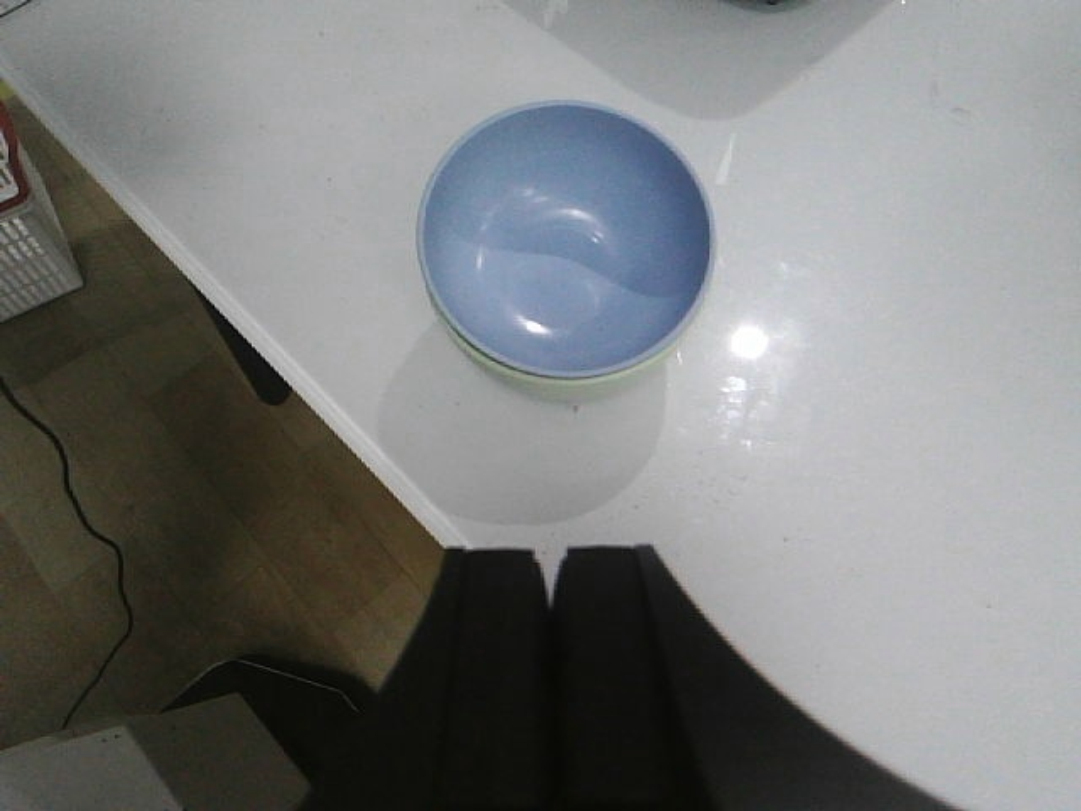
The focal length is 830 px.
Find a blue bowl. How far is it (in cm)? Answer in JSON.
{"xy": [564, 228], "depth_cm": 43.4}
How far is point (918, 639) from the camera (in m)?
0.358
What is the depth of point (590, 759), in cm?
7.7
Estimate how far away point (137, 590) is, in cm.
115.8
